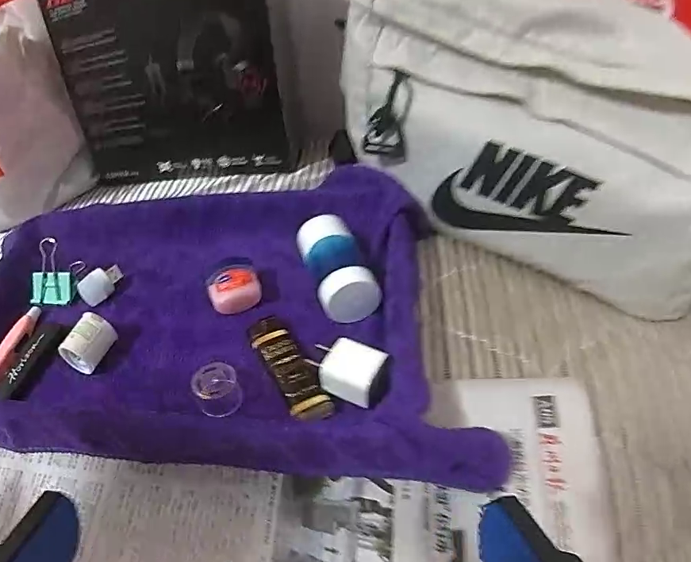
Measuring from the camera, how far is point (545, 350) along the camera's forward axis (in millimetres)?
302

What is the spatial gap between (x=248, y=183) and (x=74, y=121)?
200 millimetres

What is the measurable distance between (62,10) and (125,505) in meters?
0.41

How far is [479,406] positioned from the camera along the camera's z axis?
0.27 meters

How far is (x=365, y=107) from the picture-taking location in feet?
1.18

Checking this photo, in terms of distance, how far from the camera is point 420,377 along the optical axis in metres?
0.25

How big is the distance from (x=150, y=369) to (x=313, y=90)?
34.7cm

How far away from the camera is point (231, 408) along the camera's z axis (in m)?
0.27

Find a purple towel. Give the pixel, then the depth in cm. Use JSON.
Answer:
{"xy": [152, 430], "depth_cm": 22.7}

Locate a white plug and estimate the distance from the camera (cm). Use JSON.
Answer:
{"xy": [354, 372], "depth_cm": 25.7}

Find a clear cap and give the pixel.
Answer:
[216, 387]

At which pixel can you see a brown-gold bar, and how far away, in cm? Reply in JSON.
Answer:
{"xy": [293, 379], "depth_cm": 27.3}

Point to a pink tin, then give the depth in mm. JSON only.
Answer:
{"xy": [233, 288], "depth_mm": 318}

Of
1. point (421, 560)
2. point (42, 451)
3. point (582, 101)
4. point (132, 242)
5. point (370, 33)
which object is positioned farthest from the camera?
point (132, 242)

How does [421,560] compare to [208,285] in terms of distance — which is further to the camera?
[208,285]

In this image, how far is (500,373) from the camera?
0.949 feet

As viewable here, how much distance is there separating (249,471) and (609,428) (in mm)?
215

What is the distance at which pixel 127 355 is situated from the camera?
0.30 metres

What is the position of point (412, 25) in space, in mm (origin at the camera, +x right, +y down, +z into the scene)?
(52, -182, 312)

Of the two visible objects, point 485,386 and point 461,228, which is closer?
point 485,386

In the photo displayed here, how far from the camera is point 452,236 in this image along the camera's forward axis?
38.0 cm

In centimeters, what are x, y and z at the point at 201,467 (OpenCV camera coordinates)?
(-7.9, 10.2, 24.7)

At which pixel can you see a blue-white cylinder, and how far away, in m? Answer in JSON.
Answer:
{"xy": [339, 267], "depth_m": 0.309}
